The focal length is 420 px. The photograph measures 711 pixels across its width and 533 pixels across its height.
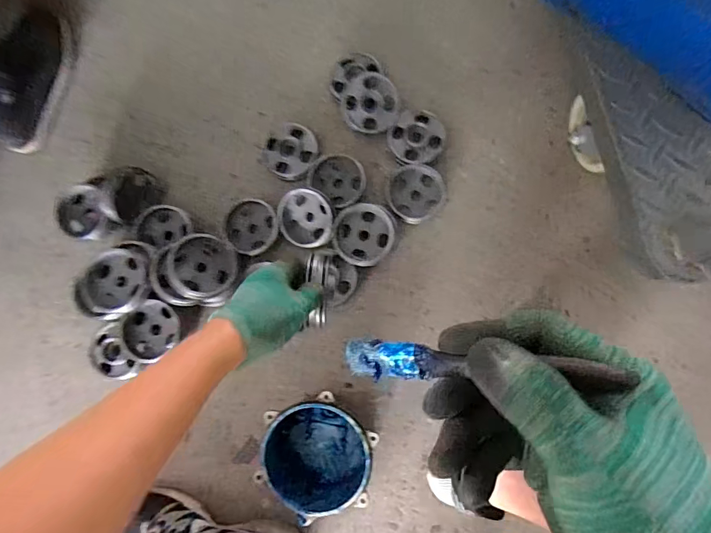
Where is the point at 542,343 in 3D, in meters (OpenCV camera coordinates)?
(0.085, 0.035, 0.190)

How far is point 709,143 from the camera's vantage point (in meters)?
0.45

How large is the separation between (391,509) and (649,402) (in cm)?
53.8

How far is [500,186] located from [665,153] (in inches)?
9.02

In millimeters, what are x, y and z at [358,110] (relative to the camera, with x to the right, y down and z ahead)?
(6, -245, 661)

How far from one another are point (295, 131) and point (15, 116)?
0.46 meters

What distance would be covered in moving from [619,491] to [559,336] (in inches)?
2.56

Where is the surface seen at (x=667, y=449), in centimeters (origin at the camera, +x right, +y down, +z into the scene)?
(11.5, 6.7, 15.2)

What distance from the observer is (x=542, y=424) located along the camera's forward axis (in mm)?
158

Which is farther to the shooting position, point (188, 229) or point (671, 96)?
point (188, 229)

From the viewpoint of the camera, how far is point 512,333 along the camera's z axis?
195 millimetres

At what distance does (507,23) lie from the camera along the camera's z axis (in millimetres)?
644

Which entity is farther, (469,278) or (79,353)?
(79,353)

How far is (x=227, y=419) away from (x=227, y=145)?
0.44 meters

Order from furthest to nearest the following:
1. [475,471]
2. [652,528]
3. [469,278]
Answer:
1. [469,278]
2. [475,471]
3. [652,528]

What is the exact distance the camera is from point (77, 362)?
0.72 m

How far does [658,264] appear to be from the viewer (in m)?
0.45

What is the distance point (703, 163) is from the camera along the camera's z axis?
0.45 metres

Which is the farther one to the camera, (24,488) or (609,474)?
(24,488)

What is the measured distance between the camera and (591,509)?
150mm

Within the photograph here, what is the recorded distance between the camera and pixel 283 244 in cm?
67.3

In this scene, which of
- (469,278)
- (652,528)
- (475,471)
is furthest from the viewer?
(469,278)

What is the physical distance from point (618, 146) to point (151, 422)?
1.743ft
